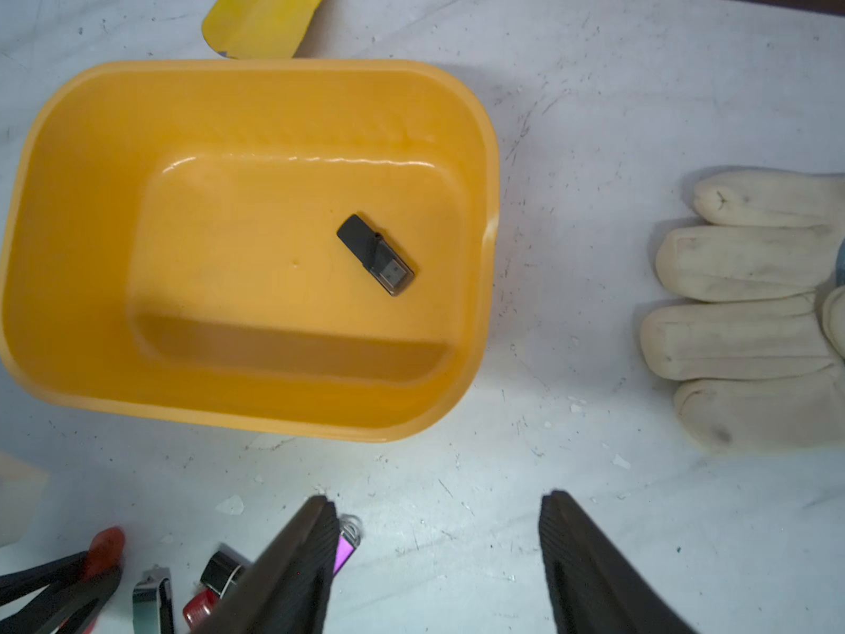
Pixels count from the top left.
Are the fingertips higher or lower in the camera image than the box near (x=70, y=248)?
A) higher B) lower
B)
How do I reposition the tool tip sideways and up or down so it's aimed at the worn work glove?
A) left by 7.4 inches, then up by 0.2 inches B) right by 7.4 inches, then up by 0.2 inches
B)
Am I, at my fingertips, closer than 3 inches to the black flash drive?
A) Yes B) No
B)
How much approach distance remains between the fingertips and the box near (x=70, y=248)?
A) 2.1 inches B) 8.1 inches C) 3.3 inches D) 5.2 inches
D)
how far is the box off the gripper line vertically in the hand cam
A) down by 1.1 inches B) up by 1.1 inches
B)
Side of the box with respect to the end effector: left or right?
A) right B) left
B)
